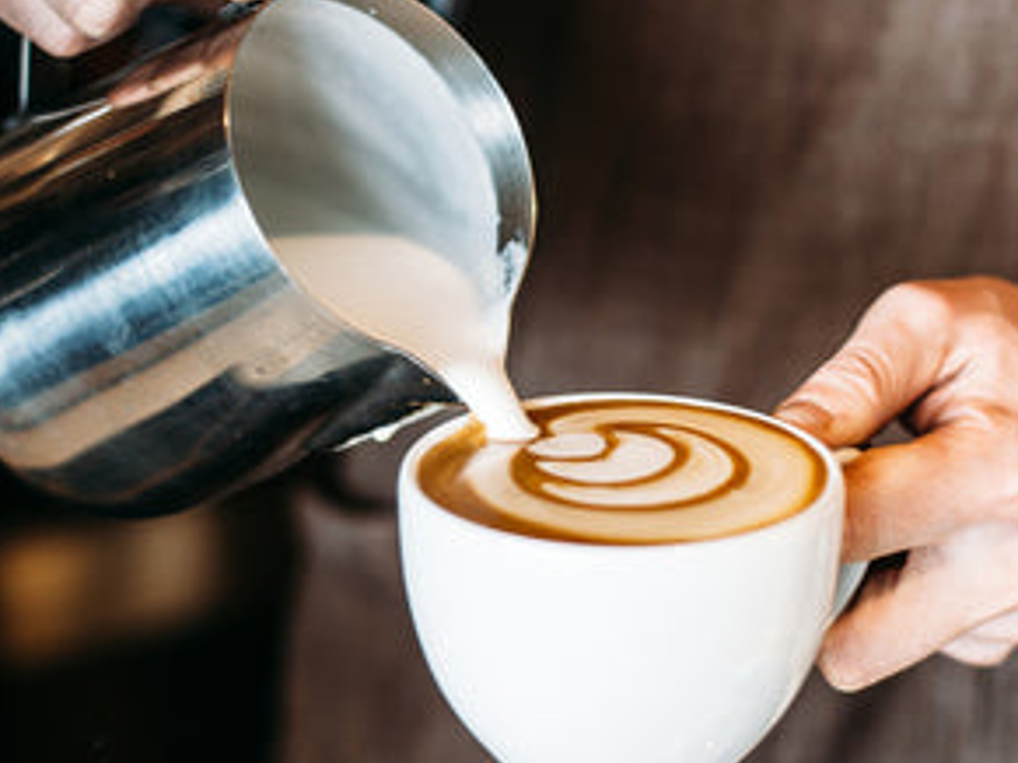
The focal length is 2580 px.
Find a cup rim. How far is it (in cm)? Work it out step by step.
Position in the image: (624, 547)
Endpoints: (400, 477), (841, 484)
Apparent size = sqrt((841 - 400)**2 + (484 - 477)**2) = 441 px
True size ~ 9.2 cm
Depth = focal length * true size / apparent size = 2580 * 9.2 / 441 = 53.8 cm
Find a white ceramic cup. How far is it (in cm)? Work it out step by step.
Position in the image: (620, 635)
Endpoints: (418, 635), (823, 631)
Apparent size = sqrt((823 - 418)**2 + (635 - 631)**2) = 405 px
True size ~ 8.2 cm
Depth = focal length * true size / apparent size = 2580 * 8.2 / 405 = 52.2 cm
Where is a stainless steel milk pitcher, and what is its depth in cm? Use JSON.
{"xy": [187, 264], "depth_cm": 54.4}
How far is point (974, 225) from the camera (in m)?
0.746
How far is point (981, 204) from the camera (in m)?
0.745
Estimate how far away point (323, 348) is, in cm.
54.2
